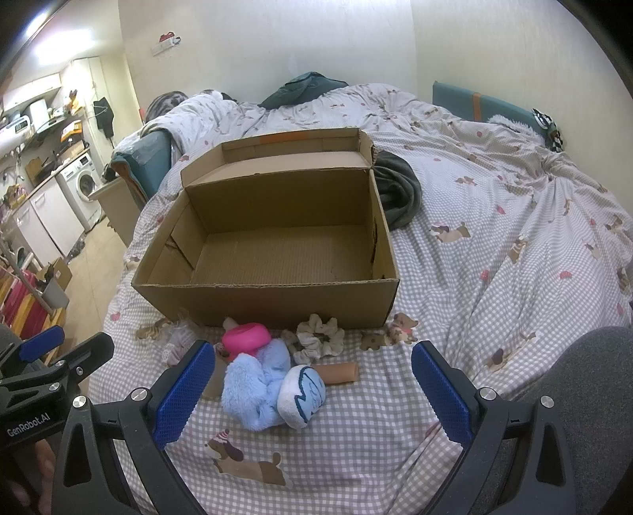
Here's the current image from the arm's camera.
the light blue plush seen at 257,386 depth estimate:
17.4 cm
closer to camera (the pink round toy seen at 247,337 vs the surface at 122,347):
The pink round toy seen at 247,337
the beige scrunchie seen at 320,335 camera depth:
24.6 cm
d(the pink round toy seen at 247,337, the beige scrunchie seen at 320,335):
7.5 cm
